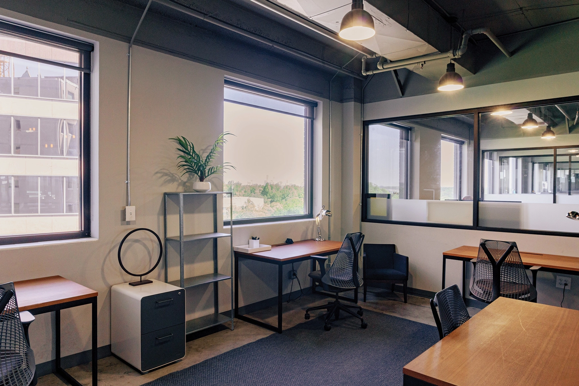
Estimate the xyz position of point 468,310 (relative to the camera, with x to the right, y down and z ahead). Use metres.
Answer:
(2.18, 1.43, 4.50)

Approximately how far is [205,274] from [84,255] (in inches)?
47.2

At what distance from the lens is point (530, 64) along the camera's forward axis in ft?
13.6

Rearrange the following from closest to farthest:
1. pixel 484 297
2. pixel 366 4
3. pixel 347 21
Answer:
pixel 347 21, pixel 366 4, pixel 484 297

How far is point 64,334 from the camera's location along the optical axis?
2.88 metres

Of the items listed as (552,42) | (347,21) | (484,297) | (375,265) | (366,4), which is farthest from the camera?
(375,265)

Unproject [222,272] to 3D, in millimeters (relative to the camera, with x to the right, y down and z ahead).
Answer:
(-722, 852, 3994)

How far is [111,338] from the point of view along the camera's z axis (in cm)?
313

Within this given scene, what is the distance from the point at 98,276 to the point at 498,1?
14.3ft

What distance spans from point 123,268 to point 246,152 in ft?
6.48

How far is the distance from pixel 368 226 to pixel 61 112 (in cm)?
409

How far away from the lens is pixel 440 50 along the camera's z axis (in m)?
3.72

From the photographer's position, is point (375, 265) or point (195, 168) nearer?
point (195, 168)

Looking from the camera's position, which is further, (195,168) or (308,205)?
(308,205)

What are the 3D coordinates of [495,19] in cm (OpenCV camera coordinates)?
(214, -181, 386)

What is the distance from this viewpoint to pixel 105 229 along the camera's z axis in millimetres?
3105

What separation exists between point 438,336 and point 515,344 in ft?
7.07

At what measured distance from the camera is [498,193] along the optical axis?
14.4 ft

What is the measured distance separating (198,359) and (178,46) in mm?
2850

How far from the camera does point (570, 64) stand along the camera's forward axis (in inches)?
153

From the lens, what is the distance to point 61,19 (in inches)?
112

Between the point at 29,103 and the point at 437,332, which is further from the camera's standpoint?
the point at 437,332

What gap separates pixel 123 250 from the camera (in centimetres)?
321
